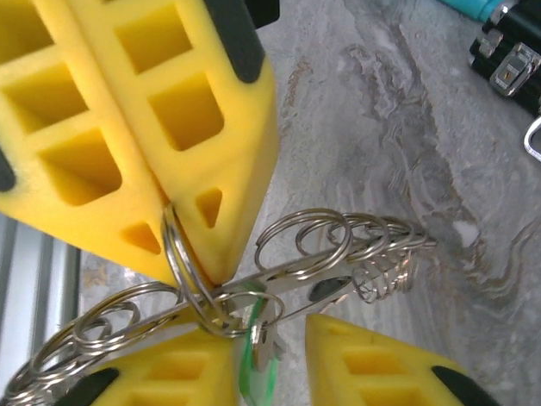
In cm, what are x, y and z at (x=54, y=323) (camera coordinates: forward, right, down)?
(22.9, -14.8, 8.3)

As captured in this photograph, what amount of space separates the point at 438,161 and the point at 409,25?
18.4 cm

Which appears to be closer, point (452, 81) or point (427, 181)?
point (427, 181)

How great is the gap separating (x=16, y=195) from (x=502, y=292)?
28.4 centimetres

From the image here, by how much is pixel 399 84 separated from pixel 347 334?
12.38 inches

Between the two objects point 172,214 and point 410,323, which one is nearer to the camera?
point 172,214

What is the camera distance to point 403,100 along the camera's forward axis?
1.056 feet

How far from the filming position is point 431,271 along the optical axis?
24.4 cm

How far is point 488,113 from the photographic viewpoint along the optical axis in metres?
0.314

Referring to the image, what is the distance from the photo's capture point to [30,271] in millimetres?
247

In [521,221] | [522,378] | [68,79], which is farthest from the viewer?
[521,221]

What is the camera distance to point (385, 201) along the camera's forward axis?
0.271 meters

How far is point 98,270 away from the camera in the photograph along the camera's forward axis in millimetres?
246

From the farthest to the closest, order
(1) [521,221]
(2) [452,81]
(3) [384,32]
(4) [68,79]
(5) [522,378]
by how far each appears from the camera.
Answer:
1. (3) [384,32]
2. (2) [452,81]
3. (1) [521,221]
4. (5) [522,378]
5. (4) [68,79]

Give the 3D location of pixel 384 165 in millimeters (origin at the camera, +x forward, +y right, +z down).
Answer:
(287, 98, -32)

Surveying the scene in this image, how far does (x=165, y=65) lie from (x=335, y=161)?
247mm

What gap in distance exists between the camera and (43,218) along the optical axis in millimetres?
54

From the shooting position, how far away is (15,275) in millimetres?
245

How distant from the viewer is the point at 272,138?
0.064m

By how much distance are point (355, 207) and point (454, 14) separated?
0.937 feet

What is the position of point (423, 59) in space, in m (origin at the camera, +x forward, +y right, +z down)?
(0.348, 0.159, -0.149)

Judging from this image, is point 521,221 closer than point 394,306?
No

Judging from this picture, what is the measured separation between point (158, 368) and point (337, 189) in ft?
0.749
